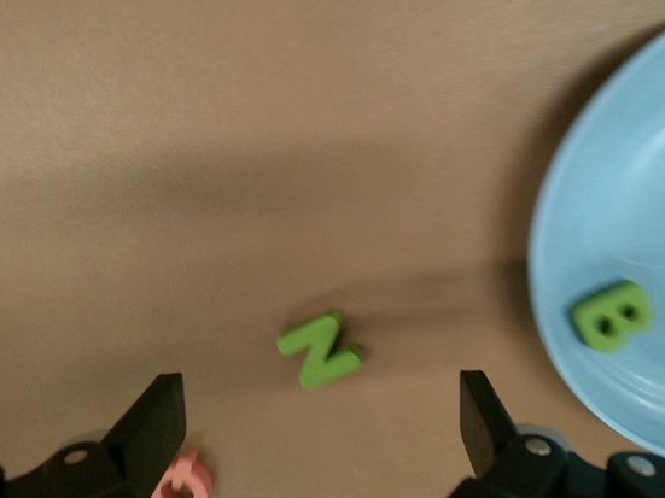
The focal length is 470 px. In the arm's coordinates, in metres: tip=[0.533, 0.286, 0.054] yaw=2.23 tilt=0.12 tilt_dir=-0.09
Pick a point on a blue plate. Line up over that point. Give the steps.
Blue plate: at (637, 199)
Where the gripper would land: (337, 315)
Offset right in the picture ≈ 0.130 m
Offset up in the picture ≈ 0.055 m
Picture right, in the arm's axes = (cos(yaw), sin(yaw)) = (cos(2.23), sin(2.23)) = (-0.612, 0.790)
Picture up, in the arm's axes = (-sin(yaw), cos(yaw)) = (-0.790, -0.612)
Move = offset right * picture right + offset up * picture up = 0.130 * (-0.612, 0.790) + 0.055 * (-0.790, -0.612) = (-0.123, 0.069) m
Target = tip + move = (0.533, 0.286) + (-0.123, 0.069) = (0.410, 0.355) m
Length of the move = sqrt((-0.123)^2 + 0.069^2) = 0.141 m
Already lined up (within 0.02 m)? 0.141 >= 0.02, so no
